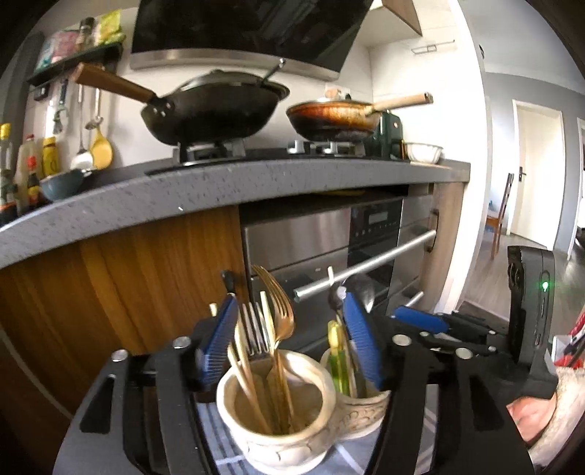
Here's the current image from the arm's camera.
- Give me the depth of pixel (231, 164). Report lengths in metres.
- approx. 0.234 metres
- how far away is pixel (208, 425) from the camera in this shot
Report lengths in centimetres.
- approx. 20.6 centimetres
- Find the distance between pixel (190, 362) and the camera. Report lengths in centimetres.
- approx. 7.3 centimetres
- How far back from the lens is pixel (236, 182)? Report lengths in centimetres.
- approx. 23.8 centimetres
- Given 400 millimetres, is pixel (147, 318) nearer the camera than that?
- yes
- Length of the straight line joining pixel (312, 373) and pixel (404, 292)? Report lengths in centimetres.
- approx. 61.1 centimetres
